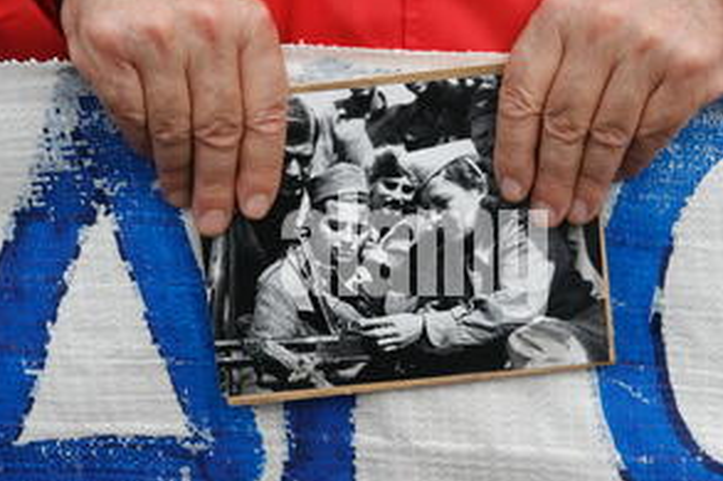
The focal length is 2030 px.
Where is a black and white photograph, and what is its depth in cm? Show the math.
Position in the image: (400, 255)
Opposite edges: (208, 265), (598, 245)
Apparent size = sqrt((598 - 208)**2 + (265 - 245)**2) = 391 px
Physical size ~ 17.8 cm
Depth = focal length * physical size / apparent size = 2030 * 17.8 / 391 = 92.4 cm
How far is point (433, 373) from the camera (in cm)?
94.1
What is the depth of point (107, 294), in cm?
96.8
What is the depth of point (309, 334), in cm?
92.8
